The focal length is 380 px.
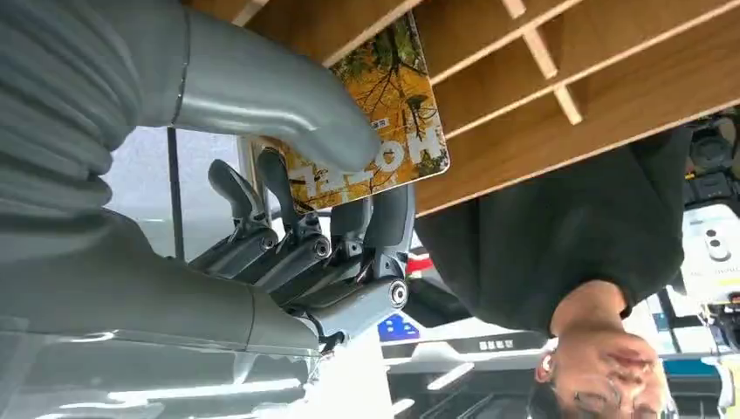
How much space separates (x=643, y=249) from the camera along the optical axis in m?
0.641

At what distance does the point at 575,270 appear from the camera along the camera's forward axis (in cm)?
64.7

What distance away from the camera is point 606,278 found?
63.7 cm
